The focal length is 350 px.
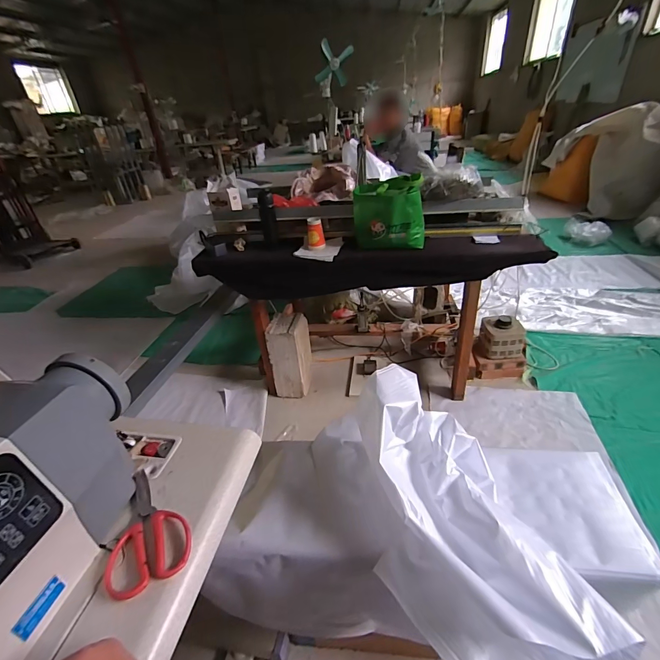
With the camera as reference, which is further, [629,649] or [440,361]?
[440,361]

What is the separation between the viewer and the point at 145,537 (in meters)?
0.481

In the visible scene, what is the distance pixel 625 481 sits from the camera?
1.278 metres

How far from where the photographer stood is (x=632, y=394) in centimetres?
163.8

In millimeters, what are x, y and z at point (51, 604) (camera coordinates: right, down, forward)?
(-326, 321, 411)

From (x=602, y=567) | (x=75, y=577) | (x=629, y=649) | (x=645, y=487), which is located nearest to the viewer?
(x=75, y=577)

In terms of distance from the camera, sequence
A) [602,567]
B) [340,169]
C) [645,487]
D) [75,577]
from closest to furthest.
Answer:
[75,577] < [602,567] < [645,487] < [340,169]

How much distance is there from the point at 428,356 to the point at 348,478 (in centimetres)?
134.7

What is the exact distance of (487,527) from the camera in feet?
1.996

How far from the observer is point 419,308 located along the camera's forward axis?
2.037 meters

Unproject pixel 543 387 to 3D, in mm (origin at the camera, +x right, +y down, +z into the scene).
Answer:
(1083, 294, 1785)

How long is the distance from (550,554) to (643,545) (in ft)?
0.673

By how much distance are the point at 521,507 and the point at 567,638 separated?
229 mm

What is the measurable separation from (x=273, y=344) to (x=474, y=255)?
93.1 centimetres

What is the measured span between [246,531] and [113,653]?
373mm

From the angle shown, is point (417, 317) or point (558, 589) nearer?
point (558, 589)

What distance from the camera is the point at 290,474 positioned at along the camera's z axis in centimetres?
80.7

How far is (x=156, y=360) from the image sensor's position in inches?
52.67

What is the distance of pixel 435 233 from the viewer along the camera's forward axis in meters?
1.383

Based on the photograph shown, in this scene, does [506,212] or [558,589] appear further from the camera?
[506,212]

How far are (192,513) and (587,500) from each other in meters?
0.758

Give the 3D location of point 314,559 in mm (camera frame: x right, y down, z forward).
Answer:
(-30, 446, 684)

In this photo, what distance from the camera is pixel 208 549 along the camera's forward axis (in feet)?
1.616
